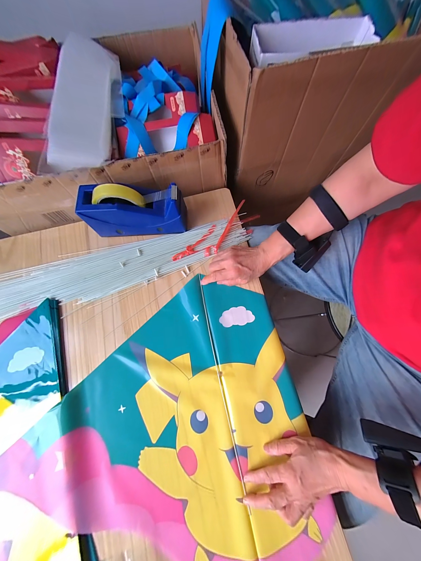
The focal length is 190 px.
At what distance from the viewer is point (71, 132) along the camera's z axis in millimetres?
374

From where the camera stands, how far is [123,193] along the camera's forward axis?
1.167ft

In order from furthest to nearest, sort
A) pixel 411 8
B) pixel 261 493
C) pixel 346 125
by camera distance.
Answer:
pixel 411 8
pixel 346 125
pixel 261 493

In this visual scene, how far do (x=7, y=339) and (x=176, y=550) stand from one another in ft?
1.578

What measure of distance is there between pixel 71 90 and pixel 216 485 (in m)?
0.784

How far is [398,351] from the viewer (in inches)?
12.96

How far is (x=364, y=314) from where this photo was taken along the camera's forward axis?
33.6 centimetres

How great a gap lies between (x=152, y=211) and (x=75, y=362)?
1.109 ft

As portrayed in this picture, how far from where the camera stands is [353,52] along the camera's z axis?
0.307m

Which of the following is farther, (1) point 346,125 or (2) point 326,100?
(1) point 346,125

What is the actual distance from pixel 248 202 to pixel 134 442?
26.04 inches

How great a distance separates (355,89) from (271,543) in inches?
31.42

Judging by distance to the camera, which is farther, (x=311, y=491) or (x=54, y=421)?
(x=54, y=421)

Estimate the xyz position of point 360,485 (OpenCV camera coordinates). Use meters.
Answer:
(0.199, 0.273, 0.255)

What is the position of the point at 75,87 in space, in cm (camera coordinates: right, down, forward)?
(-27.0, -38.6, 38.4)

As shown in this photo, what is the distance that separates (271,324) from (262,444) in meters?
0.212

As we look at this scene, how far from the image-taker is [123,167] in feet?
1.283

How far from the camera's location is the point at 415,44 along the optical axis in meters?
0.315

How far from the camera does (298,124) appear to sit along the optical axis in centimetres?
39.9

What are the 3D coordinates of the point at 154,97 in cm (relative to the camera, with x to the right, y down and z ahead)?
(-12.2, -39.6, 41.5)

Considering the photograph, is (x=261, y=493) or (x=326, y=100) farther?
(x=326, y=100)

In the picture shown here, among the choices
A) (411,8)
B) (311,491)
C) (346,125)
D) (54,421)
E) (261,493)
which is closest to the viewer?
(311,491)

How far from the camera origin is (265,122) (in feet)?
1.227
